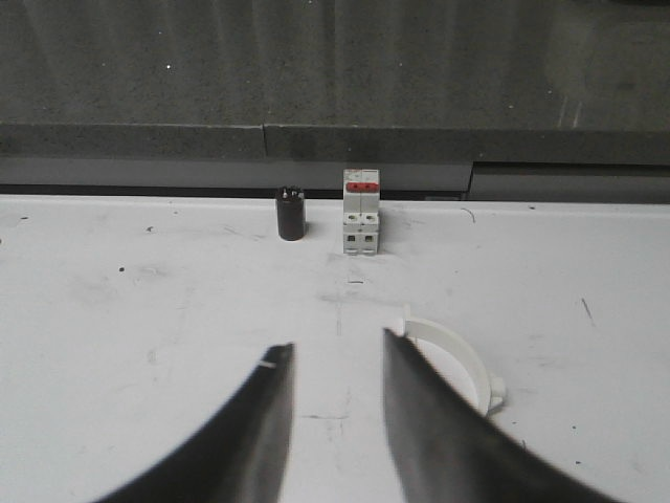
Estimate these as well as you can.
Input: What is the depth value of the point at x=481, y=366 (millimeters)?
Output: 398
Input: Say the depth of the point at x=242, y=96. (Unit: millimeters)
Output: 585
Input: How far does the camera sit from the point at x=459, y=79 (millimeters)?
Output: 611
Input: Compute the depth of the point at x=414, y=188 in camera coordinates. (Unit: millimeters)
Output: 595
